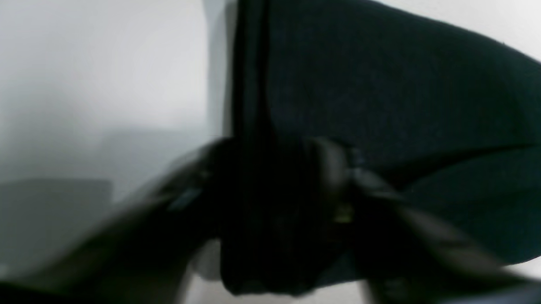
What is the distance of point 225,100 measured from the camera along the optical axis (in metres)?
0.11

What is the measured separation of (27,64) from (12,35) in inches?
0.42

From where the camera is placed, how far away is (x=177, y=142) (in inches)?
4.25

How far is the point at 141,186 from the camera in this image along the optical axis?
106mm

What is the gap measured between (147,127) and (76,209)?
4.5 cm

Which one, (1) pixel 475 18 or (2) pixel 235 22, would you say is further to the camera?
(1) pixel 475 18

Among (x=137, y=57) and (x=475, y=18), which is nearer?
(x=137, y=57)

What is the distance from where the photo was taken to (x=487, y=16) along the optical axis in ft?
0.50

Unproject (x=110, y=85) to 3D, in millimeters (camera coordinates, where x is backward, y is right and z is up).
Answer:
(-99, -65, 27)

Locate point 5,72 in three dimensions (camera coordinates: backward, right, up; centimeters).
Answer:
(-8.9, -9.8, 2.9)

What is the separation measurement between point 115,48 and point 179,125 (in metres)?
0.04

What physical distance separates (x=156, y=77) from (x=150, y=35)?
0.02 meters

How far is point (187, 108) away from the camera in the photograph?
0.11 metres

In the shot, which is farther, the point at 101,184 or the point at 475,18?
the point at 475,18

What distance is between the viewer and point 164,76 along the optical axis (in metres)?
0.10

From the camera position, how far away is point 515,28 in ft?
0.52

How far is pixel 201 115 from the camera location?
10.9 cm
